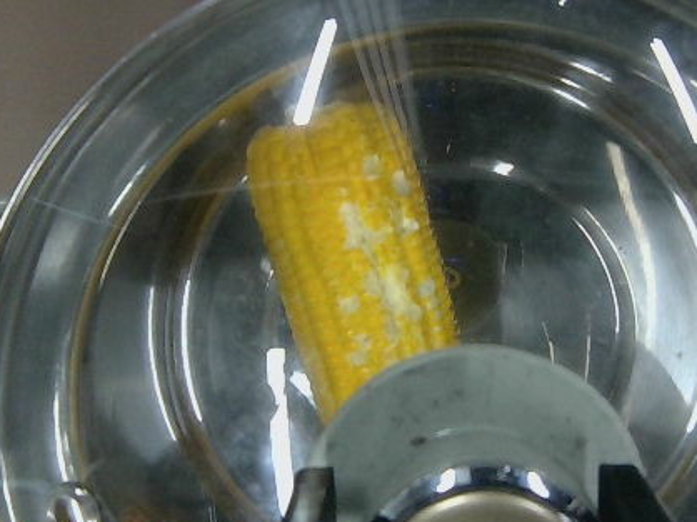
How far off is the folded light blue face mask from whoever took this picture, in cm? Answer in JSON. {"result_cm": null}
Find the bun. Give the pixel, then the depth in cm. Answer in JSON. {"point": null, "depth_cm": null}
